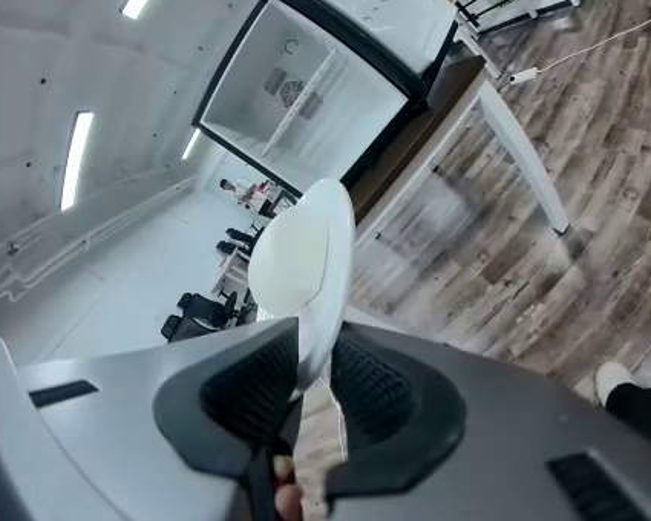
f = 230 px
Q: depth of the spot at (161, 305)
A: The estimated depth of the spot at (161, 305) from the camera is 11.3 feet.
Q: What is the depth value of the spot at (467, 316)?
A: The camera is separated from the spot at (467, 316) by 3.2 feet.
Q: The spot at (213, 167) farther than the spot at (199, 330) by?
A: Seen from the camera, the spot at (213, 167) lies further off than the spot at (199, 330) by about 5.8 feet.
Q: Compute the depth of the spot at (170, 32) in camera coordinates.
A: The distance from the camera to the spot at (170, 32) is 7.3 feet.
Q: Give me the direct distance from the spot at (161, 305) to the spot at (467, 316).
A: In the real scene, the spot at (161, 305) and the spot at (467, 316) are separated by 13.7 feet, point to point.
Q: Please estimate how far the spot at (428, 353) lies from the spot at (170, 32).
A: The 3D distance between the spot at (428, 353) and the spot at (170, 32) comes to 16.4 feet.
